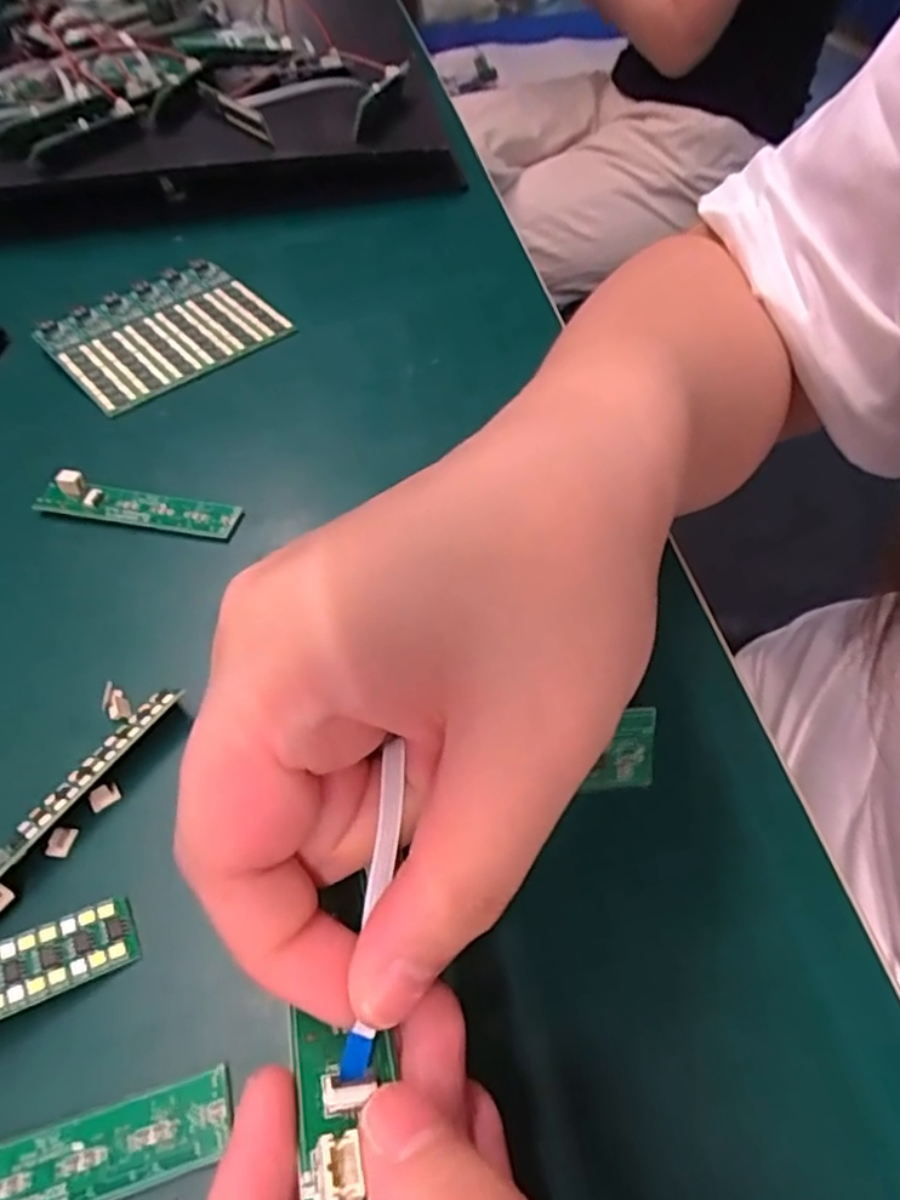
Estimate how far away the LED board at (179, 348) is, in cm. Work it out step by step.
Endpoints: (34, 338), (295, 330)
Physical span ≈ 13.2 cm
Span in the image = sqrt((295 - 34)^2 + (338 - 330)^2) = 261 px
Focal length ≈ 730 px
Distance from the camera = focal length * physical span / span in the image = 730 * 13.2 / 261 = 36.9 cm
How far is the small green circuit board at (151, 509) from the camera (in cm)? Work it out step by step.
Endpoints: (45, 489), (240, 521)
Physical span ≈ 7.8 cm
Span in the image = sqrt((240 - 45)^2 + (521 - 489)^2) = 198 px
Distance from the camera = focal length * physical span / span in the image = 730 * 7.8 / 198 = 28.8 cm
